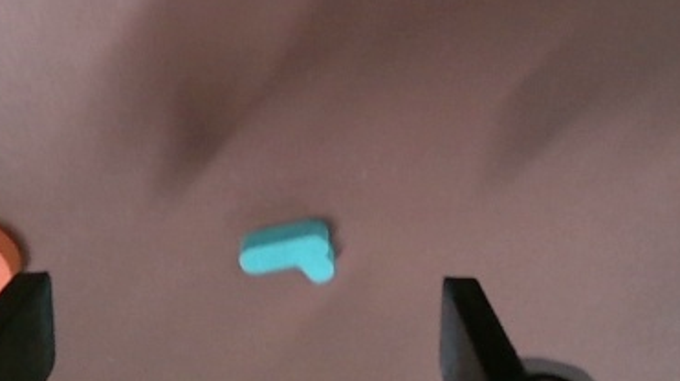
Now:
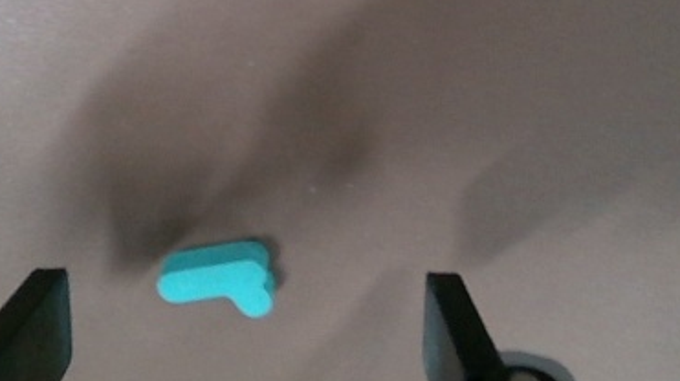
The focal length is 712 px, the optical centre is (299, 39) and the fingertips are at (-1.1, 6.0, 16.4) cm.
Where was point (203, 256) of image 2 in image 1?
[275, 234]
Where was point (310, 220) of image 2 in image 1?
[361, 199]
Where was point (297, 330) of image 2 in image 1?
[355, 290]
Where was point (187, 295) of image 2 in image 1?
[264, 267]
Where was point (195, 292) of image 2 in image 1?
[270, 264]
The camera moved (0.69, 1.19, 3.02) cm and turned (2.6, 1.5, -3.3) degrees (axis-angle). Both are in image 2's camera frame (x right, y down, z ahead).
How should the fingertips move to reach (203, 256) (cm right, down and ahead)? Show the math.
Match in image 1: (275, 234)
Lens distortion: small
Corrected for the turn = (275, 234) rotated by (-2.6, -1.5, 3.3) degrees = (244, 267)
Shift in x = 244 − 203 = 41 px
Pixels from centre = 244 − 299 = -55 px
Depth = (focal length × move right − pixels from centre × move ahead) ÷ shift = (712 × 0.69 − (-55) × 3.02) ÷ 41 = (491.28 − (-166.1)) ÷ 41 = 657.38 ÷ 41 = 16.0 cm
Right of the camera = (x − centre x) × depth ÷ focal length = (203 − 299) × 16.0 ÷ 712 = -2.2 cm
Down from the camera = (y − centre y) × depth ÷ focal length = (256 − 39) × 16.0 ÷ 712 = 4.9 cm
From the fingertips = (right, down, depth) − fingertips = (-2.2, 4.9, 16.0) − (-1.1, 6.0, 16.4) = (-1.1, -1.1, -0.4) cm
Is that point where the fingertips would close? maybe
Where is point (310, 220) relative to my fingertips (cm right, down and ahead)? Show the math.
Match in image 1: (361, 199)
Lens distortion: small
Corrected for the turn = (361, 199) rotated by (-2.6, -1.5, 3.3) degrees = (333, 236)
Shift in x = 333 − 310 = 23 px
Pixels from centre = 333 − 299 = 34 px
Depth = (focal length × move right − pixels from centre × move ahead) ÷ shift = (712 × 0.69 − 34 × 3.02) ÷ 23 = (491.28 − 102.68) ÷ 23 = 388.6 ÷ 23 = 16.9 cm
Right of the camera = (x − centre x) × depth ÷ focal length = (310 − 299) × 16.9 ÷ 712 = 0.3 cm
Down from the camera = (y − centre y) × depth ÷ focal length = (220 − 39) × 16.9 ÷ 712 = 4.3 cm
From the fingertips = (right, down, depth) − fingertips = (0.3, 4.3, 16.9) − (-1.1, 6.0, 16.4) = (1.4, -1.7, 0.5) cm
Is that point where the fingertips would close? maybe
